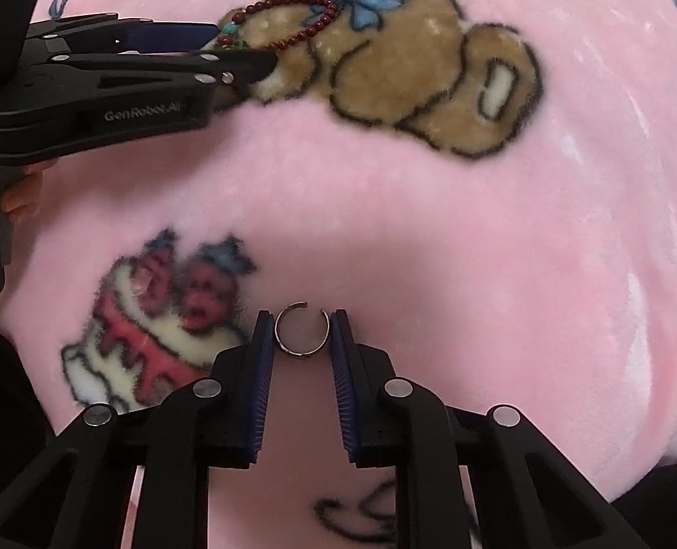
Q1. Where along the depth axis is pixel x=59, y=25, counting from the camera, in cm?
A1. 9.7 cm

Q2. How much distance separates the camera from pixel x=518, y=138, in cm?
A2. 12.5 cm

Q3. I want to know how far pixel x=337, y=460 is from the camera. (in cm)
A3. 11.3 cm

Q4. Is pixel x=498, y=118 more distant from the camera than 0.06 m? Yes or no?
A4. yes

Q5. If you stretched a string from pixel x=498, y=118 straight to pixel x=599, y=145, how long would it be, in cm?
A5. 4.9 cm

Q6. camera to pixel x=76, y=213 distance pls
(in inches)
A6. 6.0 in

